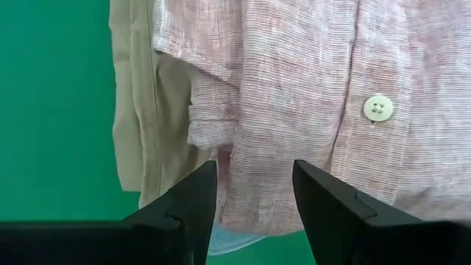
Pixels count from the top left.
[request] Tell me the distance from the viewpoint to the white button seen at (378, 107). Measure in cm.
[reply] Approx. 12.9 cm.
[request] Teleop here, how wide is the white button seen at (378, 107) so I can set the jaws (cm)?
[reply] Approx. 1.5 cm.
